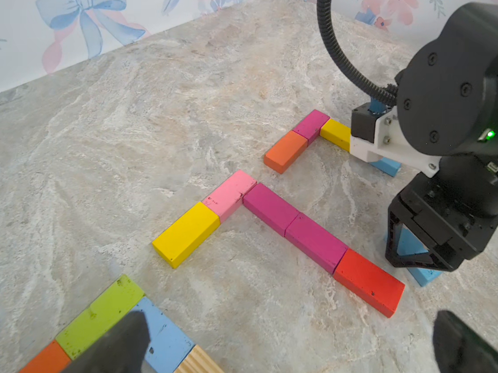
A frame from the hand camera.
[request] gripper aperture needed for the wood block at pixel <358, 273>? (in millimetres)
[reply] 32 millimetres
[request] distance the wooden block at pixel <186, 234> and the wood block at pixel <358, 273>
(in millimetres)
[reply] 171 millimetres
[request] Does a 80 millimetres opening suffice to grasp the wooden block at pixel <186, 234> across its width?
[reply] Yes
[request] Which of these is closer to the viewer: the blue block at pixel <171, 345> or the wooden block at pixel <186, 234>?
[reply] The blue block
[request] Depth estimate for the orange block at pixel <290, 146>, please. (in millimetres)
[reply] 391 millimetres
